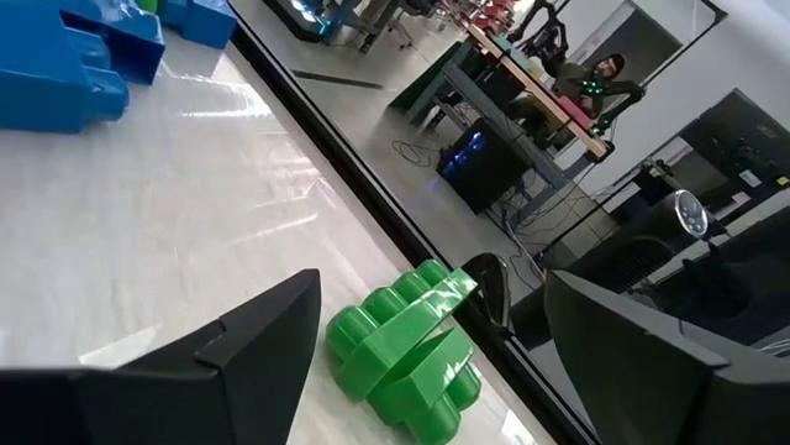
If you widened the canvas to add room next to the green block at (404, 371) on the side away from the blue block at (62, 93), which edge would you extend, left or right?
right
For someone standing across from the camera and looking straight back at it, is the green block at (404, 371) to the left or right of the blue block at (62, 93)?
left
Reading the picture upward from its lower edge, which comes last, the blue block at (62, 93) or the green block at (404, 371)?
the blue block
